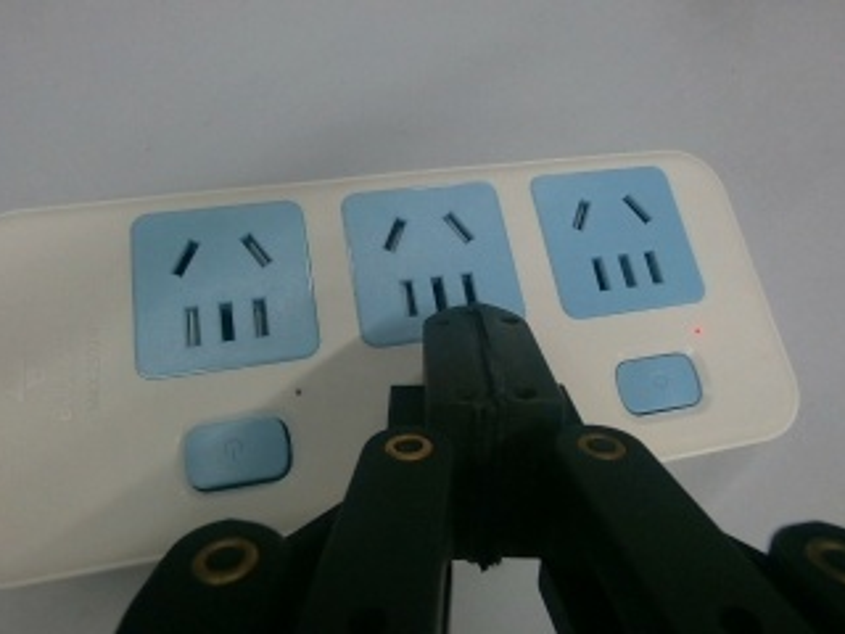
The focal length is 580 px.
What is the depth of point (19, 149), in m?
0.150
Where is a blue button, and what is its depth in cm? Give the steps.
Location: (656, 379)
Endpoints: (654, 358), (663, 410)
Apparent size = √((663 − 654)² + (410 − 358)²) = 53 px
Actual size ≈ 1.1 cm
Depth = focal length × actual size ÷ apparent size = 580 × 1.1 ÷ 53 = 12.0 cm
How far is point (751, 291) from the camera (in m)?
0.127
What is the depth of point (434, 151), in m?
0.164
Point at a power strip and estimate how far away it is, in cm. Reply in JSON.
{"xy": [186, 334], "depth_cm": 10.9}
